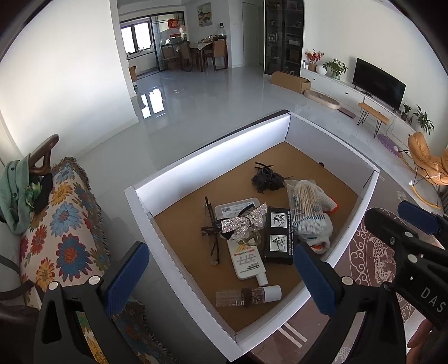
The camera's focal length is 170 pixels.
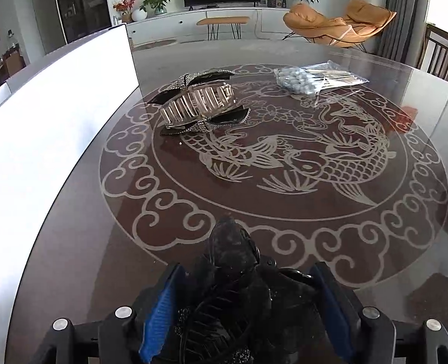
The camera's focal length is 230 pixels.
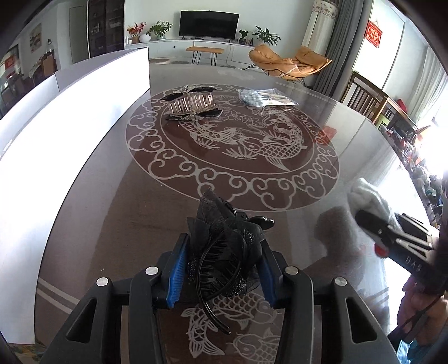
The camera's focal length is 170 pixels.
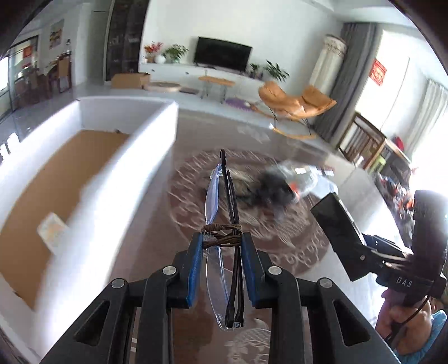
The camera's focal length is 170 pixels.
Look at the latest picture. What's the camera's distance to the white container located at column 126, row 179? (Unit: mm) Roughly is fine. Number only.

187

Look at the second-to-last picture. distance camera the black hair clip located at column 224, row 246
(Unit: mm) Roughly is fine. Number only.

99

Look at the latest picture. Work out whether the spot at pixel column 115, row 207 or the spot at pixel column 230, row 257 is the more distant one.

spot at pixel column 230, row 257

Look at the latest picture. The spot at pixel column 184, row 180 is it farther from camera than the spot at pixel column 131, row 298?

yes

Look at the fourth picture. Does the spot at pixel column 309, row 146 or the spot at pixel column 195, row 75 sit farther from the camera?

spot at pixel column 195, row 75

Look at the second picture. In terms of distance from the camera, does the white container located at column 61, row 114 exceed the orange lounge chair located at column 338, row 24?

no

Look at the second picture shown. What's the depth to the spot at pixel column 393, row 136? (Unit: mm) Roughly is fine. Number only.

198

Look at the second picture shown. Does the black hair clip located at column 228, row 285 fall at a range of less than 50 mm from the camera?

no

